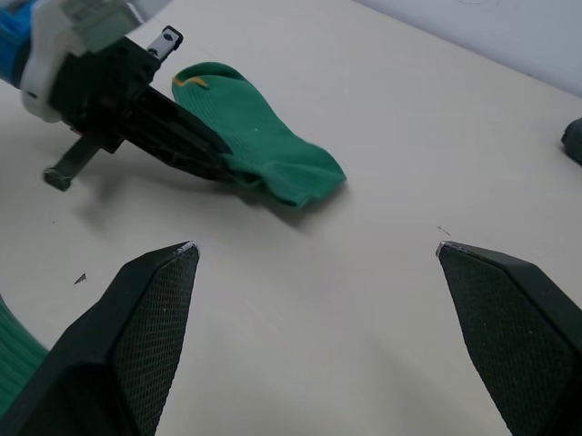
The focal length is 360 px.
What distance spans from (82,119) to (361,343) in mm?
190

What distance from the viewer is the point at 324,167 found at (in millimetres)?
270

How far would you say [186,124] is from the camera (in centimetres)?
21.7

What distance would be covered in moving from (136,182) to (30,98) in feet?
0.243

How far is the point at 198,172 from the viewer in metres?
0.232

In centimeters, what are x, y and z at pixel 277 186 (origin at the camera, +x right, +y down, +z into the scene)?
(-0.8, -1.9, 23.3)

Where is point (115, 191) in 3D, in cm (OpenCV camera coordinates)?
(-11.3, -1.6, 22.8)

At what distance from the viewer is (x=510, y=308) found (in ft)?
0.229

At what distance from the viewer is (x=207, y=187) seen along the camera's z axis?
244 millimetres

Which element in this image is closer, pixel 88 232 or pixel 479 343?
pixel 479 343

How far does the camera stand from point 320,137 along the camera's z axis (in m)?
0.323

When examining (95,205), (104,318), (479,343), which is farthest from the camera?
(95,205)

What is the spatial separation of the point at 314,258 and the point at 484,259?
0.468 feet

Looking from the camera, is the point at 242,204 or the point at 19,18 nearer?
the point at 19,18

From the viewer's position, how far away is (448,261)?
0.321 ft

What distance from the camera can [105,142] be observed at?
208 mm

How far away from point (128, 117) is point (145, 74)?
0.087 ft

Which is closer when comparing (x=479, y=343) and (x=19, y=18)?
(x=479, y=343)

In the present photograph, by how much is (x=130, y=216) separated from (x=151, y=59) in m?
0.093

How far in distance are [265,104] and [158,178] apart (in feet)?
0.438

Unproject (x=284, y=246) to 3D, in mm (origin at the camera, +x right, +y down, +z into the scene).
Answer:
(-4, 19, 222)

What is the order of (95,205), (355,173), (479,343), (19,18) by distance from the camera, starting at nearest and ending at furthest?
1. (479,343)
2. (19,18)
3. (95,205)
4. (355,173)

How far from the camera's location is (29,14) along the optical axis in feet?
0.546
